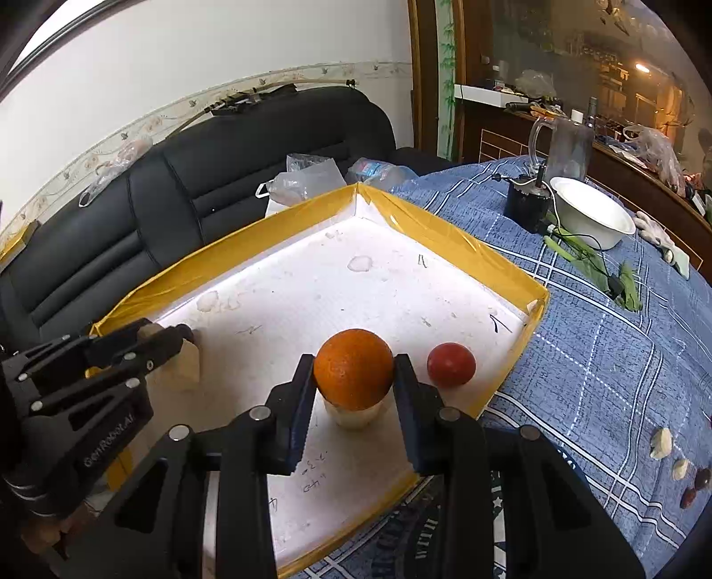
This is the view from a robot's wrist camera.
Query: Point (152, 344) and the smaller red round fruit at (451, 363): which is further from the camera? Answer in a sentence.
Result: The smaller red round fruit at (451, 363) is the farther one.
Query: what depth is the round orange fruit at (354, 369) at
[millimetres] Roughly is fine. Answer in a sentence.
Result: It's roughly 99 mm from the lens.
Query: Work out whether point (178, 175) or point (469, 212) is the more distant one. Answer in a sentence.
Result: Point (178, 175) is deeper.
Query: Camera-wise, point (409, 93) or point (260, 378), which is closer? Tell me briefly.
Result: Point (260, 378).
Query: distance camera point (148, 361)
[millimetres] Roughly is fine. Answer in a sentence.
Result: I'd say 114 mm.
